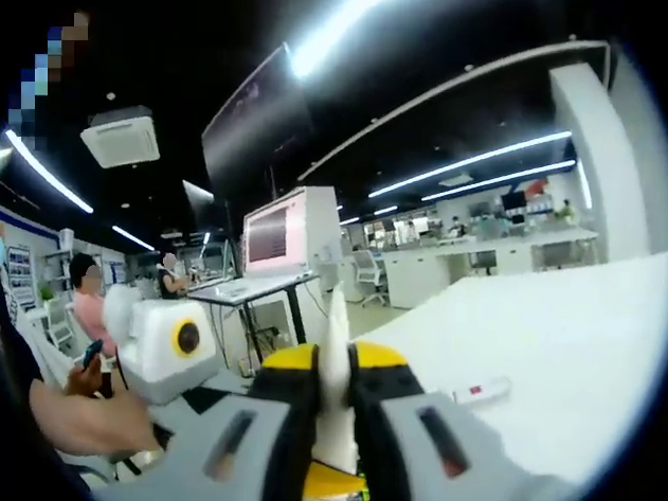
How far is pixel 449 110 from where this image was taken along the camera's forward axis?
2.360 metres

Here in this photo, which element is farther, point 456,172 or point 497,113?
point 456,172

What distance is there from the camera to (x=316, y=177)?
14.954 ft

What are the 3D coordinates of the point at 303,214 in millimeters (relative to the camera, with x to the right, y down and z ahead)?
(-87, -102, 623)

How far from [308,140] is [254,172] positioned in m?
0.242

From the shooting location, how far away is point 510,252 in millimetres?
1632

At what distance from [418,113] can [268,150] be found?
9.488 feet

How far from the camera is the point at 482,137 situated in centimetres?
285.5

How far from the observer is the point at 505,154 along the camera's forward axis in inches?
126.96

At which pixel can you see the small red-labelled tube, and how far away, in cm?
(476, 392), 19.4 cm

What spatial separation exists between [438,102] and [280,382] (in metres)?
3.251

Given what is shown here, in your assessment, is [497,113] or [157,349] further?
[497,113]

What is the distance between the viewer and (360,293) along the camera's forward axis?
3.577 meters

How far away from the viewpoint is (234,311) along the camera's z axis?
1.606 m

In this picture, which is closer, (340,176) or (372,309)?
(372,309)

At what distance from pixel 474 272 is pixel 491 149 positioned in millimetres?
2477

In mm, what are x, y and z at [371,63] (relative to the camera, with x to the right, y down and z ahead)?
(385, -1916, 1654)

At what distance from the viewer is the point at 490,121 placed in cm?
238.6
